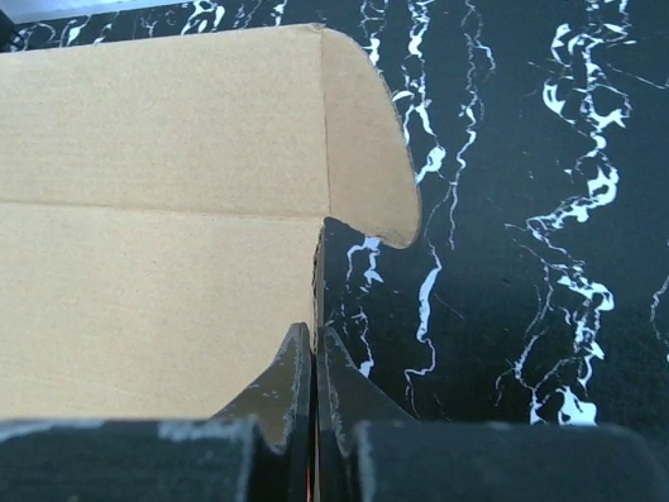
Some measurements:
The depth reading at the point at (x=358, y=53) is 5.6 inches.
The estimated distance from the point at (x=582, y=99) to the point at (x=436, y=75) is 4.0 inches.
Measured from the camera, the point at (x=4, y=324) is 8.7 inches away.
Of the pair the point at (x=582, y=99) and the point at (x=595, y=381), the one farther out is the point at (x=582, y=99).
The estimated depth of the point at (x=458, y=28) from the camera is 15.4 inches.
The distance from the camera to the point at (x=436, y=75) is 14.9 inches.
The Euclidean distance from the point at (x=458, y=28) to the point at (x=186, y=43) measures 11.5 inches.
